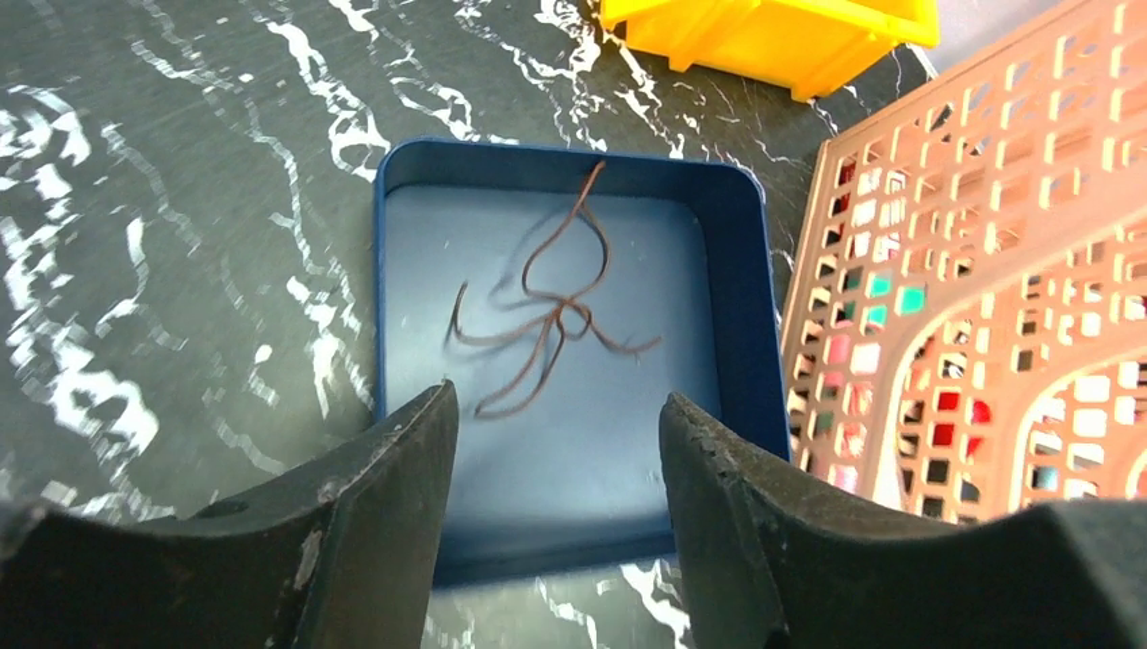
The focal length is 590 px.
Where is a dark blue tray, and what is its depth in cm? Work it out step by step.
Location: (555, 507)
Edge pixels: (380, 367), (775, 327)
Size in pixels = √((775 − 380)² + (367 − 327)²) = 397 px
True size ≈ 19.1 cm
Depth = focal length × true size ÷ size in pixels = 590 × 19.1 ÷ 397 = 28.4 cm
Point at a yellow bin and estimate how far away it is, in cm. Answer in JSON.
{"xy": [798, 43], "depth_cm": 32.8}
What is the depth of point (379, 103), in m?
0.295
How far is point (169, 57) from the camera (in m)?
0.267
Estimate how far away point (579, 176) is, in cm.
29.3
